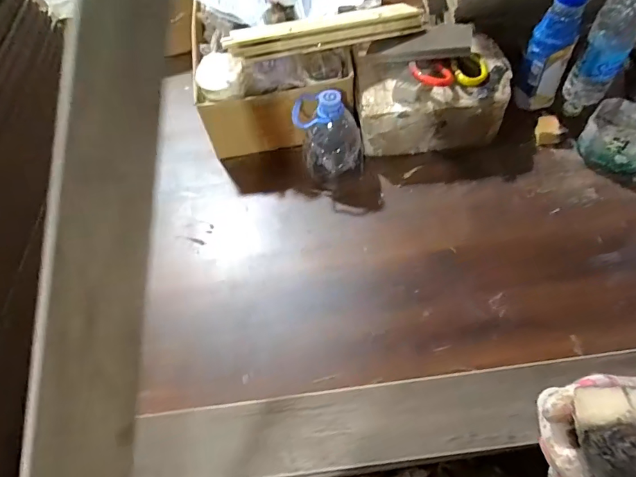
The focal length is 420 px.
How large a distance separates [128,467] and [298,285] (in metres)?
0.340

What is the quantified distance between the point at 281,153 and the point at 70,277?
651 mm

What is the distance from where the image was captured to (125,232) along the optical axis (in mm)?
286

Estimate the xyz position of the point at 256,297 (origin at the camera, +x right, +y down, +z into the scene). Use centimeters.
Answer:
(-8.8, 8.3, 59.4)

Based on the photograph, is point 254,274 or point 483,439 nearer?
point 483,439

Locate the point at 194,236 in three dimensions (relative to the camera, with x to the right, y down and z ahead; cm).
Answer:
(-19.0, -0.3, 64.4)

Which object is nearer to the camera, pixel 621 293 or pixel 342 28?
pixel 621 293

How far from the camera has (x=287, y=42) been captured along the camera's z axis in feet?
1.946

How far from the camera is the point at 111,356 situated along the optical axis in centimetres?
27.9

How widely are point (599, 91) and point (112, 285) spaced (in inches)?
30.87

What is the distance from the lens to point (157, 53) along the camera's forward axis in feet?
0.997

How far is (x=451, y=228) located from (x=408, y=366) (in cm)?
20.5

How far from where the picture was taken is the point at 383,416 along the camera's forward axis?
0.367m

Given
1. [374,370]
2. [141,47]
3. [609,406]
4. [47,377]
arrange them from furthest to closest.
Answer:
1. [374,370]
2. [141,47]
3. [47,377]
4. [609,406]

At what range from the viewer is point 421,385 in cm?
36.4

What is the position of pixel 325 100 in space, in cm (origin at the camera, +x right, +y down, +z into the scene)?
(1.1, -19.2, 58.2)

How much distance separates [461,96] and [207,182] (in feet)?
1.384

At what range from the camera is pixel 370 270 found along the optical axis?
58.4 centimetres

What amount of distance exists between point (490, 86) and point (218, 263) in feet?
1.536

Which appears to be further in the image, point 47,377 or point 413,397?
point 413,397

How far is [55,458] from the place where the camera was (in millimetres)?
250

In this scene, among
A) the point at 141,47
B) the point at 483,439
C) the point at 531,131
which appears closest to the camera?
the point at 141,47

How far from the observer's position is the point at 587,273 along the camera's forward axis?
1.840 feet
